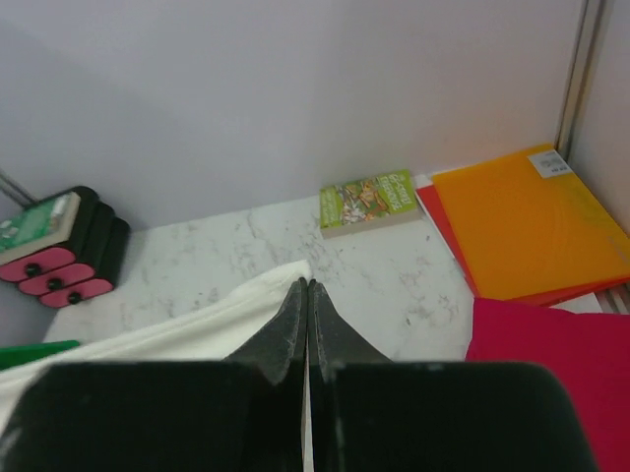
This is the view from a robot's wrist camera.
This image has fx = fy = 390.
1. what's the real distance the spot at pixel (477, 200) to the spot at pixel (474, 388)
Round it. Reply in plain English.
distance from the spot at pixel (477, 200) to the spot at pixel (474, 388) is roughly 75 cm
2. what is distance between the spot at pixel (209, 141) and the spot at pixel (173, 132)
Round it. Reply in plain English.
A string stretched from the spot at pixel (209, 141) to the spot at pixel (173, 132) would measure 7 cm.
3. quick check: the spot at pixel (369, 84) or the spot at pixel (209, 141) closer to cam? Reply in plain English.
Between the spot at pixel (369, 84) and the spot at pixel (209, 141), the one closer to the camera is the spot at pixel (369, 84).
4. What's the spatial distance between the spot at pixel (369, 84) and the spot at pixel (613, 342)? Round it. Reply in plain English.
The estimated distance from the spot at pixel (613, 342) to the spot at pixel (369, 84) is 52 cm.
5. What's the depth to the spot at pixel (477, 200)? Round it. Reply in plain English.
From the look of it, the spot at pixel (477, 200) is 72 cm from the camera.
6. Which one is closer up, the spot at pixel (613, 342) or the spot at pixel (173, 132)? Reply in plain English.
Comparing how far the spot at pixel (613, 342) and the spot at pixel (173, 132) are from the camera, the nearer is the spot at pixel (613, 342).
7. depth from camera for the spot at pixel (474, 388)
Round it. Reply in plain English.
The distance between the lens and the spot at pixel (474, 388) is 3 cm.
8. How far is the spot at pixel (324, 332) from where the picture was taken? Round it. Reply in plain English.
The spot at pixel (324, 332) has a depth from the camera of 9 cm.
